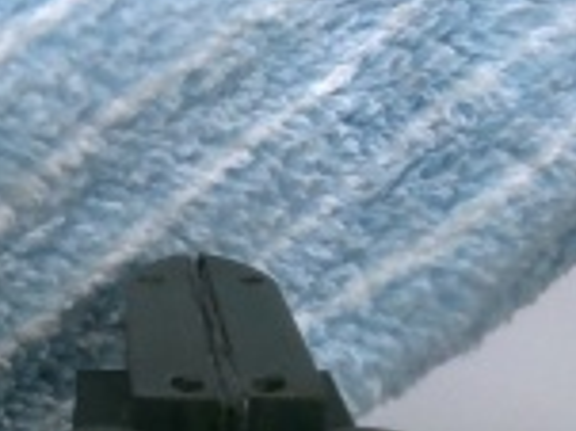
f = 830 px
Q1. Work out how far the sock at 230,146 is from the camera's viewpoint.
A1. 11.8 centimetres

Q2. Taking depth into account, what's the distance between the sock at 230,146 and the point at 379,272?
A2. 2.8 centimetres

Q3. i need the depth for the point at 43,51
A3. 10.5 centimetres

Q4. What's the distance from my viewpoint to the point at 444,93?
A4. 14.4 centimetres

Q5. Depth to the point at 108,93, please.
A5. 11.0 centimetres

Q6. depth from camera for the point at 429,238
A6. 13.1 centimetres

